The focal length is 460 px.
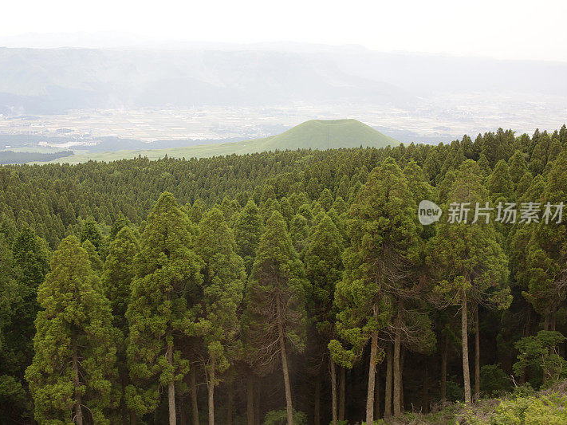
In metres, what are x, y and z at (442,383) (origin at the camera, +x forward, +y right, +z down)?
(27.80, 9.46, 10.23)

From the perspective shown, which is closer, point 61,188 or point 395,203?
point 395,203

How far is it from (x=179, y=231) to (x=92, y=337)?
247 inches

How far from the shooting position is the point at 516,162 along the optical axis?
140 feet

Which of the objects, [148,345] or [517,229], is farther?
[517,229]

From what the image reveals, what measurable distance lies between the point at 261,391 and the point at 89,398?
40.6ft

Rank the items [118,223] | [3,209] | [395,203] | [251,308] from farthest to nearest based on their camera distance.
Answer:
1. [3,209]
2. [118,223]
3. [251,308]
4. [395,203]

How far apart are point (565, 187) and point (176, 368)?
20781 millimetres

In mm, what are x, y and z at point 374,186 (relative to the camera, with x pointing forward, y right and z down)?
(20993, 4100, -1186)

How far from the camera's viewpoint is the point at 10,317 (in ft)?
88.1

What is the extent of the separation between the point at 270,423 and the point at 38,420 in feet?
39.3

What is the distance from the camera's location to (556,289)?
76.7 feet

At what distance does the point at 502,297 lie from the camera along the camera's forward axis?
850 inches

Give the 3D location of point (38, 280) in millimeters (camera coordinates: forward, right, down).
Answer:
(28906, -15403, 4267)

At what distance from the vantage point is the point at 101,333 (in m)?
20.9

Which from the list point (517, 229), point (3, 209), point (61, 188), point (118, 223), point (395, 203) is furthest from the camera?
point (61, 188)

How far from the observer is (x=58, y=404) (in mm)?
19888

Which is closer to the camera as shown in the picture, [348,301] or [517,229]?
[348,301]

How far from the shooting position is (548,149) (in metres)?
51.5

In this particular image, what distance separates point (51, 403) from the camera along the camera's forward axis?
1987 centimetres

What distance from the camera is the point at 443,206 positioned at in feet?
71.7

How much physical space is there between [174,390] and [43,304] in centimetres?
771

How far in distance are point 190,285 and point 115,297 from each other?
15.6 feet
